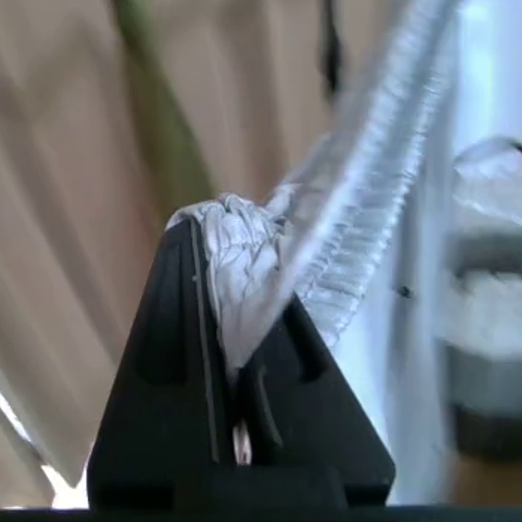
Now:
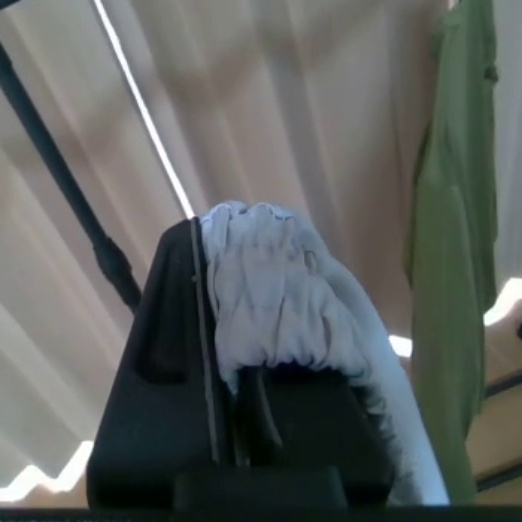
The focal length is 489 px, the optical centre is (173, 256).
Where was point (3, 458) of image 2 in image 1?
out of view
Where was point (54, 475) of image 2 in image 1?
out of view
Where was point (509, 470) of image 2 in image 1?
out of view
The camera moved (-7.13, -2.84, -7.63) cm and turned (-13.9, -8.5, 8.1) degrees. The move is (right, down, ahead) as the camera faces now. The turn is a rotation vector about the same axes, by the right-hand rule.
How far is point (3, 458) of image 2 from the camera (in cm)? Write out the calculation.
In image 1: out of view, so can't triangulate
Depth ≈ 95.4 cm
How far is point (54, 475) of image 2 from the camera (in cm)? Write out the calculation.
In image 1: out of view, so can't triangulate
Depth ≈ 101.0 cm
